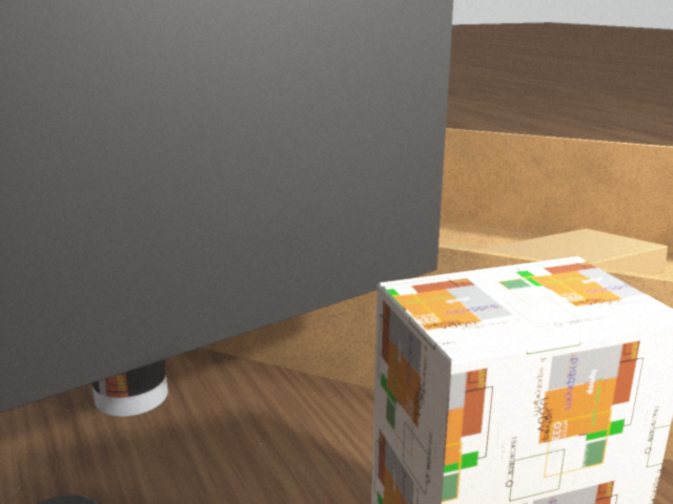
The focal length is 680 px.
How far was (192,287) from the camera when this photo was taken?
298 mm

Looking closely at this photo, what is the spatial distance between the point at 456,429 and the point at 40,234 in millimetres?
165

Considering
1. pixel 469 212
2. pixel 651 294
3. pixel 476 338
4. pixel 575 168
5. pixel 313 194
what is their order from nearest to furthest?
1. pixel 476 338
2. pixel 313 194
3. pixel 651 294
4. pixel 575 168
5. pixel 469 212

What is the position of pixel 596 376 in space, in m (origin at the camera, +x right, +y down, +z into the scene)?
(0.089, 0.042, 0.231)

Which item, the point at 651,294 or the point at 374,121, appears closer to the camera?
the point at 374,121

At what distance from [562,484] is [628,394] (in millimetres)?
40

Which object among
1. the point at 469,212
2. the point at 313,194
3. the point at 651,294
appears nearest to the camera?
the point at 313,194

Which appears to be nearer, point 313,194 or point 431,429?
point 431,429

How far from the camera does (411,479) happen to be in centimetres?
25.4

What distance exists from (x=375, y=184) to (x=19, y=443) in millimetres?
295

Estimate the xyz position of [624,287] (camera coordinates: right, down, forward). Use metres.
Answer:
(0.111, 0.014, 0.262)

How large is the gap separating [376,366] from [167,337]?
9.3 cm

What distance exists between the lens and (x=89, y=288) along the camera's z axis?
0.270 metres

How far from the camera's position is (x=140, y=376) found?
1.531ft

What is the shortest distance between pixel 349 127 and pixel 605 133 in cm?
122.3

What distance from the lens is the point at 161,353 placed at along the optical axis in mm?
298

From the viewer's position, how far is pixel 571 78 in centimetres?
228.4

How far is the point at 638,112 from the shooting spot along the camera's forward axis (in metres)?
1.644

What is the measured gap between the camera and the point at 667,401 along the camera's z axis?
247mm

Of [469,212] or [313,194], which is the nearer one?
[313,194]

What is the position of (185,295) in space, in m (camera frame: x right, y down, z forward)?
(-0.066, 0.019, 0.297)

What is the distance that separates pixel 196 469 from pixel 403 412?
21.4 centimetres

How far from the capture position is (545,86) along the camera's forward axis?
208.5cm
